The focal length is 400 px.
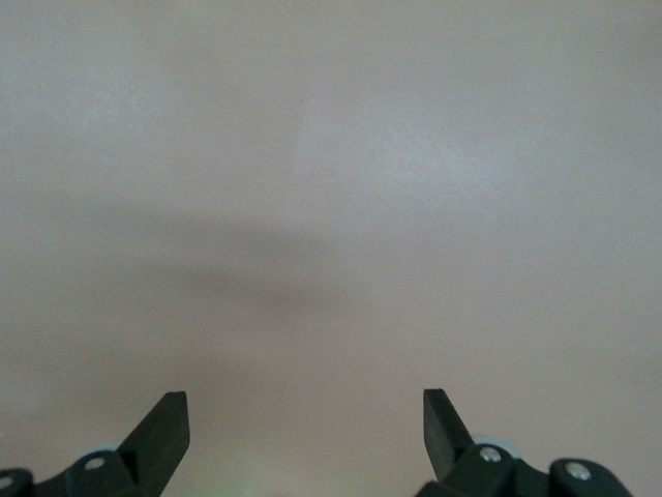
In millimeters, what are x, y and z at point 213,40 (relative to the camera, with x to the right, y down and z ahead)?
(-171, -298, 567)

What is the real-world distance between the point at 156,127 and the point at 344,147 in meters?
0.281

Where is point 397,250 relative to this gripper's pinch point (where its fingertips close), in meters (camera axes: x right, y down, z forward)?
(0.106, -0.060, 0.433)

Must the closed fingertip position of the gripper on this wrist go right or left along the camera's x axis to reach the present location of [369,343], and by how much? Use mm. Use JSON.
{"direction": "right", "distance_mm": 67}

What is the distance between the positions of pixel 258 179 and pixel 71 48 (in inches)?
13.07

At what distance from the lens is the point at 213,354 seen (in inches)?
25.13

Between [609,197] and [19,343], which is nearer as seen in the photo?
[609,197]

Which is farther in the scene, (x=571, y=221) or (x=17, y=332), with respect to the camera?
(x=17, y=332)

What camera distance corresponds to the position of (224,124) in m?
0.583

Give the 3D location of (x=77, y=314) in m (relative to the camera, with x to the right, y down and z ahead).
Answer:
(-0.414, 0.103, 0.641)

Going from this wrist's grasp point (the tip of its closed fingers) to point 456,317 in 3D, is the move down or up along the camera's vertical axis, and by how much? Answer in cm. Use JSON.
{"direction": "down", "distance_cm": 4.2}

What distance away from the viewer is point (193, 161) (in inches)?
23.38

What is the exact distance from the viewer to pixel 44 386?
2.182 feet

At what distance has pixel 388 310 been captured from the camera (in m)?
0.612

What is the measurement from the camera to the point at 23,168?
0.611 metres

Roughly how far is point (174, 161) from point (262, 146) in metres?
0.135

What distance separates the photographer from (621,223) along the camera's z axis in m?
0.572

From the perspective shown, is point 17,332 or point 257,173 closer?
point 257,173

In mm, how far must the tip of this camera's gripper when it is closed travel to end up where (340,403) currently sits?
510

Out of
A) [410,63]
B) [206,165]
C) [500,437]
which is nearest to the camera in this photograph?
[410,63]

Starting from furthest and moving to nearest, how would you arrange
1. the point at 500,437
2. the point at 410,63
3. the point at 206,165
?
the point at 500,437 → the point at 206,165 → the point at 410,63

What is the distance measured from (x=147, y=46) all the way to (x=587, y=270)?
28.36 inches

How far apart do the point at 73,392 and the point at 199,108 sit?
0.513 metres

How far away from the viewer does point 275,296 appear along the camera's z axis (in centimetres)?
62.0

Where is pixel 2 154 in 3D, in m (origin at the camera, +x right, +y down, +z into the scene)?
(-0.509, -0.146, 0.610)

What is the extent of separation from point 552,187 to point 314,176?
0.343 m

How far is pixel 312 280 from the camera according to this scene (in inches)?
24.12
